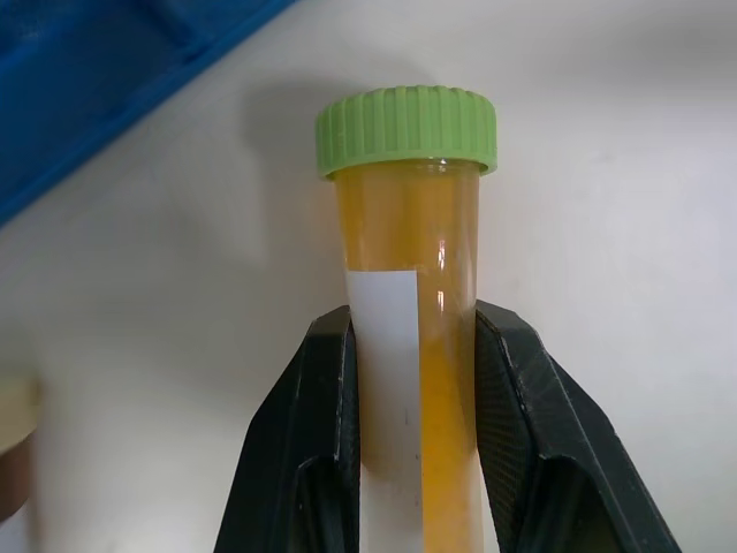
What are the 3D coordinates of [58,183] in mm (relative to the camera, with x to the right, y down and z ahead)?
(-75, -23, 110)

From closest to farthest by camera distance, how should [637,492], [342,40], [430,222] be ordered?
[637,492]
[430,222]
[342,40]

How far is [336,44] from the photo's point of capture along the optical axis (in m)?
0.10

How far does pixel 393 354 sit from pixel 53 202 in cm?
9.3

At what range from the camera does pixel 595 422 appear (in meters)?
0.06

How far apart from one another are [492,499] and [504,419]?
0.69 inches

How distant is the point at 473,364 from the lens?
84 millimetres

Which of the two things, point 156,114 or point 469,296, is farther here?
point 156,114

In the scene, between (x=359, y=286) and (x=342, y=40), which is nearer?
(x=359, y=286)

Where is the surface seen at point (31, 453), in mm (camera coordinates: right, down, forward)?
(-86, 45, 116)

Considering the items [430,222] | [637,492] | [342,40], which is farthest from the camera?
[342,40]

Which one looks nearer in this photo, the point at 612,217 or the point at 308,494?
the point at 308,494

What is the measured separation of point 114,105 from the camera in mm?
98

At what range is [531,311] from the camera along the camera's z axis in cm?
10.8

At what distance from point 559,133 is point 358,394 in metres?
0.07

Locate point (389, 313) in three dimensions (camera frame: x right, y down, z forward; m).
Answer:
(0.004, 0.006, 0.078)

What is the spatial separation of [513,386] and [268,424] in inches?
1.40

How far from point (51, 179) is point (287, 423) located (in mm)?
87

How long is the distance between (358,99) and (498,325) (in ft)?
0.15

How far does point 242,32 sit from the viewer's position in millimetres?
101

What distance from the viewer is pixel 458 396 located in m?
0.08

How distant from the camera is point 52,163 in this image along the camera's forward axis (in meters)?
0.10

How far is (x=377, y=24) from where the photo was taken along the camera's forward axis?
10.3cm
